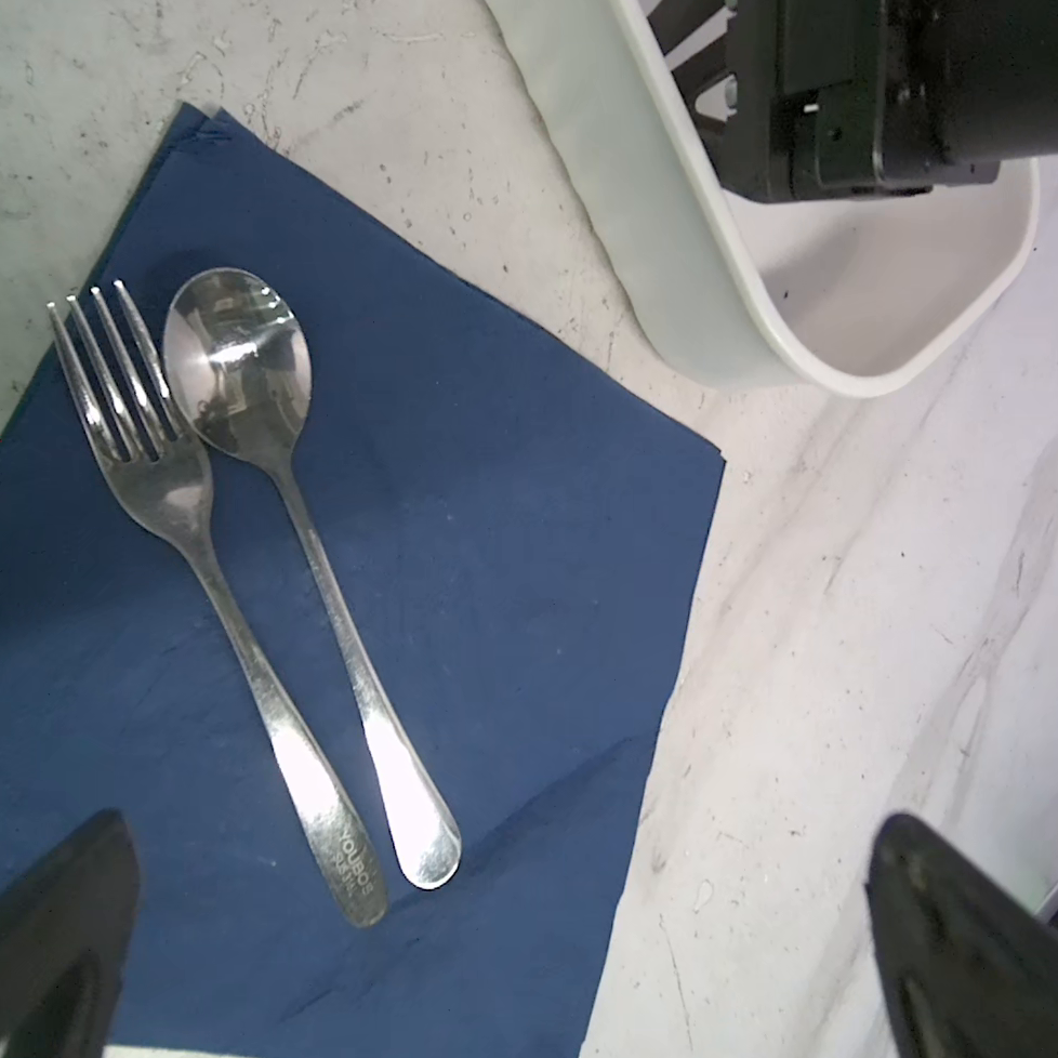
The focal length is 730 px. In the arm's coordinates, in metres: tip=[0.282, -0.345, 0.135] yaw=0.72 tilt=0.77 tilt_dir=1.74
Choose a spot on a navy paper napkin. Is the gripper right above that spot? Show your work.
Navy paper napkin: at (479, 590)
Where the gripper would land: (312, 719)
Error right in the picture ≈ 0.048 m
Error up in the picture ≈ 0.031 m
Picture right, in the arm's axes = (cos(yaw), sin(yaw)) = (cos(0.72), sin(0.72)) = (0.752, 0.659)
Picture up, in the arm's axes = (-sin(yaw), cos(yaw)) = (-0.659, 0.752)
Move = error right × picture right + error up × picture up = 0.048 × (0.752, 0.659) + 0.031 × (-0.659, 0.752) = (0.016, 0.055) m
Target = tip + move = (0.282, -0.345) + (0.016, 0.055) = (0.298, -0.290) m
Length of the move = √(0.016² + 0.055²) = 0.057 m
Lined up (within 0.02 m)? 0.057 ≥ 0.02, so no
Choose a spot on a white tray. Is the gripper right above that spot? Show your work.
White tray: at (615, 95)
Where the gripper would land: (312, 719)
Error right in the picture ≈ 0.067 m
Error up in the picture ≈ 0.158 m
Picture right, in the arm's axes = (cos(yaw), sin(yaw)) = (cos(0.72), sin(0.72)) = (0.752, 0.659)
Picture up, in the arm's axes = (-sin(yaw), cos(yaw)) = (-0.659, 0.752)
Move = error right × picture right + error up × picture up = 0.067 × (0.752, 0.659) + 0.158 × (-0.659, 0.752) = (-0.054, 0.163) m
Target = tip + move = (0.282, -0.345) + (-0.054, 0.163) = (0.228, -0.182) m
Length of the move = √((-0.054)² + 0.163²) = 0.172 m
Lined up (within 0.02 m)? 0.172 ≥ 0.02, so no
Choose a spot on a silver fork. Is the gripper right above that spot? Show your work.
Silver fork: at (187, 523)
Where the gripper would land: (312, 719)
Error right in the picture ≈ -0.033 m
Error up in the picture ≈ 0.047 m
Picture right, in the arm's axes = (cos(yaw), sin(yaw)) = (cos(0.72), sin(0.72)) = (0.752, 0.659)
Picture up, in the arm's axes = (-sin(yaw), cos(yaw)) = (-0.659, 0.752)
Move = error right × picture right + error up × picture up = -0.033 × (0.752, 0.659) + 0.047 × (-0.659, 0.752) = (-0.056, 0.014) m
Target = tip + move = (0.282, -0.345) + (-0.056, 0.014) = (0.226, -0.331) m
Length of the move = √((-0.056)² + 0.014²) = 0.058 m
Lined up (within 0.02 m)? 0.058 ≥ 0.02, so no
